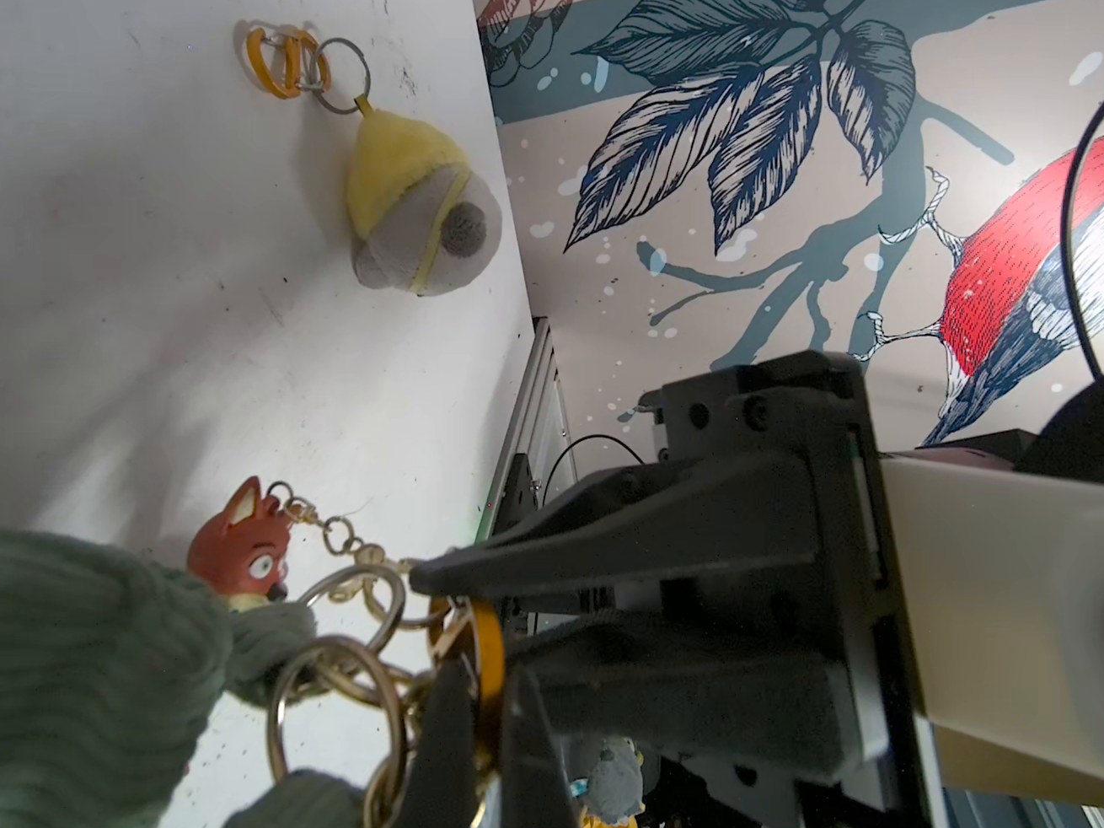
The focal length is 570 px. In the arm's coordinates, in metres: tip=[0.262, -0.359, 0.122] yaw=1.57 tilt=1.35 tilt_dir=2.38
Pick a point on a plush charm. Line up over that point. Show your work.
Plush charm: pixel (417, 228)
Where the gripper would land: (490, 693)
Error right in the picture ≈ 0.096 m, after correcting for the viewing angle (in raw pixels, the point is left of the landing spot)
Error up in the picture ≈ 0.150 m
Picture right, in the arm's axes = (cos(yaw), sin(yaw)) = (cos(1.57), sin(1.57)) = (0.001, 1.000)
Picture up, in the arm's axes = (-sin(yaw), cos(yaw)) = (-1.000, 0.001)
Move = error right * picture right + error up * picture up = 0.096 * (0.001, 1.000) + 0.150 * (-1.000, 0.001) = (-0.150, 0.096) m
New position = tip + move = (0.262, -0.359) + (-0.150, 0.096) = (0.112, -0.263) m
Distance to move = sqrt((-0.150)^2 + 0.096^2) = 0.178 m
Lined up before the move (within 0.02 m)? 0.178 >= 0.02, so no
